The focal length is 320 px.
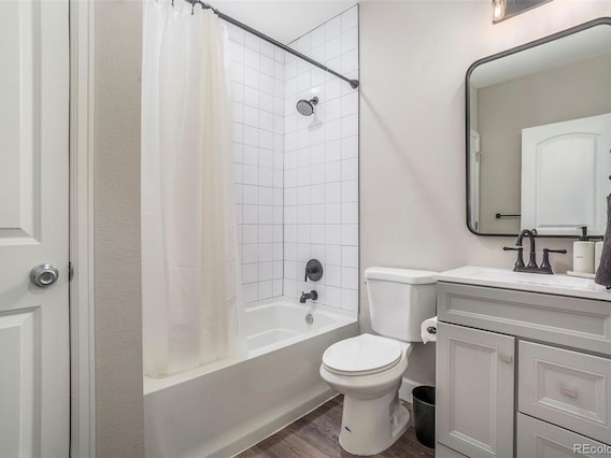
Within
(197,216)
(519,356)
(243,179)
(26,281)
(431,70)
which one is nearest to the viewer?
(26,281)

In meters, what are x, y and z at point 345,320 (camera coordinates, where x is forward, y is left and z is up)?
(2.24, -0.28, -0.65)

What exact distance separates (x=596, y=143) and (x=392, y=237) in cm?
107

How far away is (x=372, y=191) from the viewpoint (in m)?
2.20

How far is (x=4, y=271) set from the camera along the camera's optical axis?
0.89 metres

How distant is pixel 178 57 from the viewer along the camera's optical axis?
5.14 ft

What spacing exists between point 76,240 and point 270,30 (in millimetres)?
2329

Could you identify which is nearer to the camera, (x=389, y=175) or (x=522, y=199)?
(x=522, y=199)

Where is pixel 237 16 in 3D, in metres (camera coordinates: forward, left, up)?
(2.37, 0.51, 1.59)

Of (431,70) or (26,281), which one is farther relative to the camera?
(431,70)

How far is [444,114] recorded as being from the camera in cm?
187

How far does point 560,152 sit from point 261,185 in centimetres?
191

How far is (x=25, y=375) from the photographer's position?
927mm

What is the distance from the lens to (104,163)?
1.03m

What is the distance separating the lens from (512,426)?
4.02 feet

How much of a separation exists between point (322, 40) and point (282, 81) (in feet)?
1.54

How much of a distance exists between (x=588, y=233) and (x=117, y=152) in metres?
1.93

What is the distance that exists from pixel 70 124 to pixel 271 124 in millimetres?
1844

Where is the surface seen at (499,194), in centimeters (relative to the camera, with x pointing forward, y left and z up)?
(167, -101, 18)

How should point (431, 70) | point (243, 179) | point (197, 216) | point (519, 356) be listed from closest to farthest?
point (519, 356) → point (197, 216) → point (431, 70) → point (243, 179)

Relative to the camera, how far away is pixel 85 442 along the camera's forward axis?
987mm

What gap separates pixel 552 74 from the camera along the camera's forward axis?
1.53m

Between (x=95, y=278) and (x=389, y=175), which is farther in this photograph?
(x=389, y=175)
